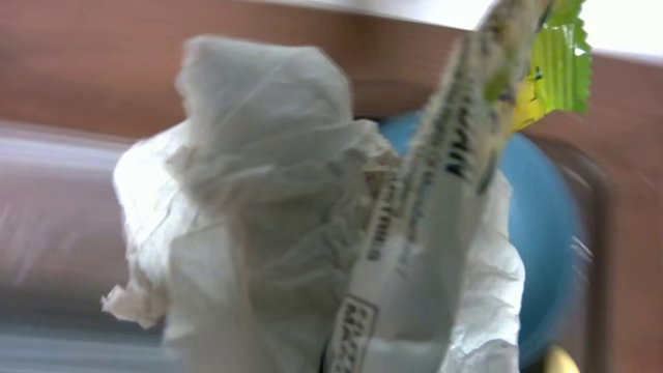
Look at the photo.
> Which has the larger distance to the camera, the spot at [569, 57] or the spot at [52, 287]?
The spot at [52, 287]
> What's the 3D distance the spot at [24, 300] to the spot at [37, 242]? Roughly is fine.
Approximately 2 in
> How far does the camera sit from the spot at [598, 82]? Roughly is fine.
Approximately 13 in
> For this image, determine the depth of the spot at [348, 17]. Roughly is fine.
Approximately 13 in
